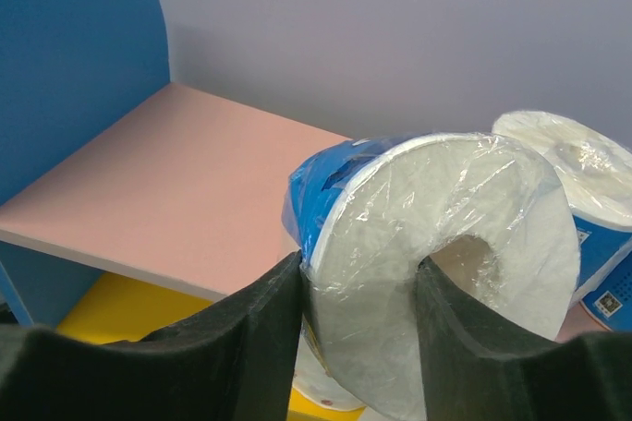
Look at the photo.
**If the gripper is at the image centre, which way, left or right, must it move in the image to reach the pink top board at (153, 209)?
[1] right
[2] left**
[2]

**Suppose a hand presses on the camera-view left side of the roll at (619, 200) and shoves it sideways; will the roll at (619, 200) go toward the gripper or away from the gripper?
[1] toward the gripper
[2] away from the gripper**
[2]

